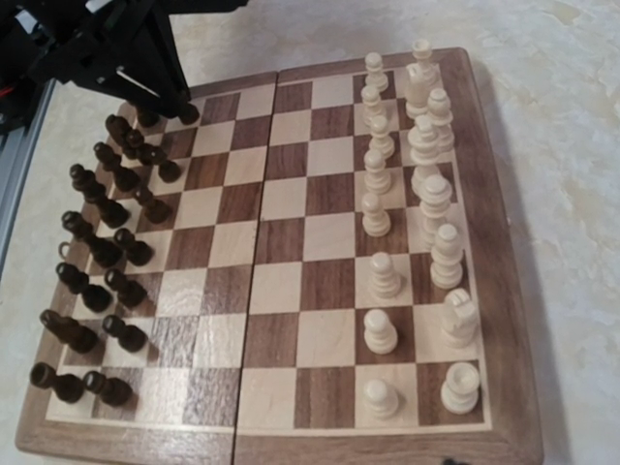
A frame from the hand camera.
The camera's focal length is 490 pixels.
Does the surface at (523,107) fall at a range of less than 230 millimetres from the camera? Return a boolean. Answer: false
Measured from the camera, is the surface at (444,295) farther than the surface at (36,294)? Return a boolean. Answer: false
So how far is the surface at (337,76) from the surface at (444,295)? Answer: 191 millimetres
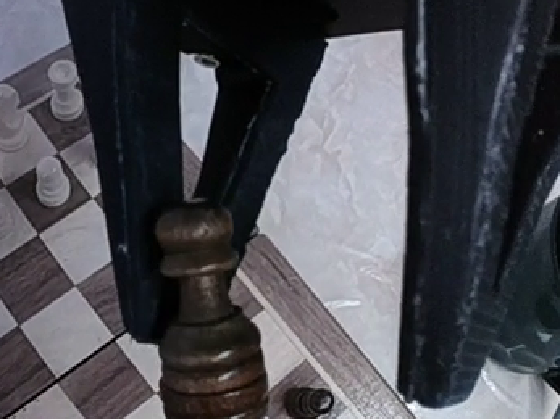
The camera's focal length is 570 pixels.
Does the surface at (39,63) fall at a range of less than 200 millimetres from the camera? Return a boolean. Answer: false
Measured from the camera, is the surface at (186,16) farther than the surface at (336,92)? Return a boolean. Answer: false
So how far is the surface at (131,161) from the surface at (186,16)? Answer: 30 millimetres
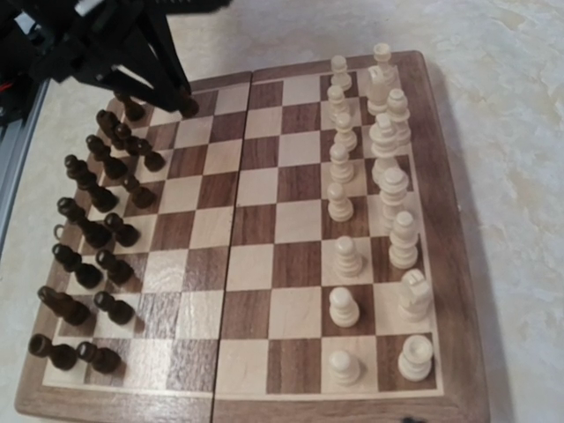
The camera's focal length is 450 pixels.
Does the surface at (355,125) fall at a range of less than 200 millimetres from the camera? Return a boolean. Answer: false
Measured from the camera, is the surface at (532,404) farther than the surface at (93,130)? Return a boolean. Answer: false
So how far is the surface at (466,80) from the surface at (93,130)? Answer: 355 millimetres
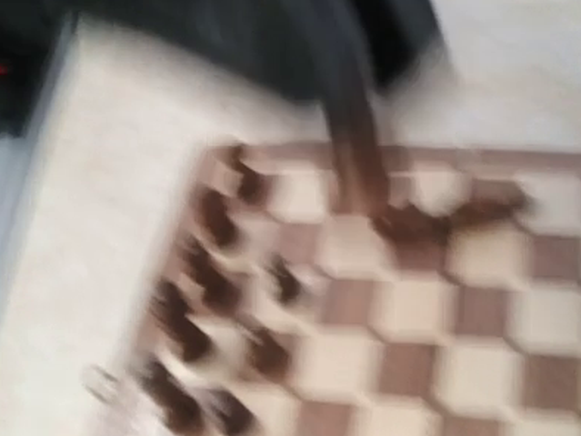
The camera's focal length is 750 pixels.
Does the surface at (258,245) fall at a range of less than 200 millimetres from the camera? Return a boolean. Answer: false
Measured from the camera, is the surface at (16,39) farther than the surface at (577,106)? Return a boolean. Answer: true
So how far is the surface at (22,249) from the surface at (258,245)? Answer: 154 millimetres
